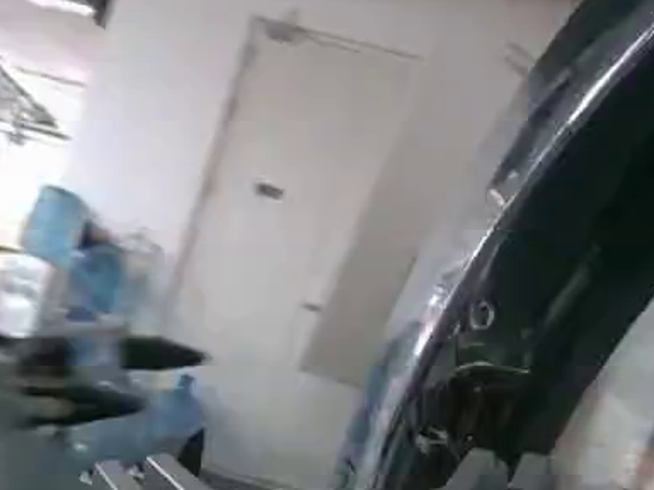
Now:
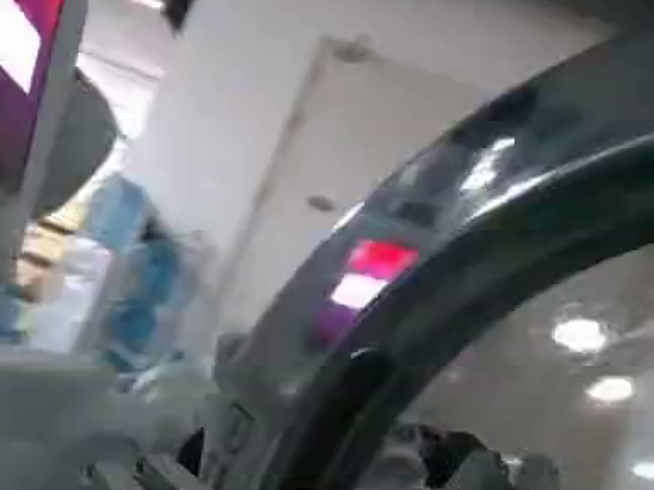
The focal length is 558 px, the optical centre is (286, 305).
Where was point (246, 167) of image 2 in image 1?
[185, 162]
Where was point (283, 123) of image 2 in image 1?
[221, 111]
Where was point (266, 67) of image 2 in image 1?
[197, 55]
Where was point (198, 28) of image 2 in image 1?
[122, 21]
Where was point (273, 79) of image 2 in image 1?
[206, 66]
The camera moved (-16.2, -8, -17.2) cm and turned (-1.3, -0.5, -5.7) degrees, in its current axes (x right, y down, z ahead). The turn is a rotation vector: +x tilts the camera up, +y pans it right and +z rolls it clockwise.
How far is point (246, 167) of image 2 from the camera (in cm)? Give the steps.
Same point in image 1: (185, 162)
Lens distortion: small
Without the rotation = (185, 162) rotated by (1.3, 0.5, 5.7) degrees = (205, 140)
Disparity in x = 205 - 246 = -41 px
Pixels from centre = 205 - 286 = -81 px
Depth = (focal length * move right - pixels from centre * move ahead) / disparity = (558 * (-16.2) - (-81) * (-17.2)) / (-41) = (-9039.6 - 1393.2) / (-41) = -10432.8 / (-41) = 254.5 cm
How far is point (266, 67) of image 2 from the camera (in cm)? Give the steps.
Same point in image 1: (197, 55)
Lens distortion: small
Without the rotation = (197, 55) rotated by (1.3, 0.5, 5.7) degrees = (227, 32)
Disparity in x = 227 - 266 = -39 px
Pixels from centre = 227 - 286 = -59 px
Depth = (focal length * move right - pixels from centre * move ahead) / disparity = (558 * (-16.2) - (-59) * (-17.2)) / (-39) = (-9039.6 - 1014.8) / (-39) = -10054.4 / (-39) = 257.8 cm
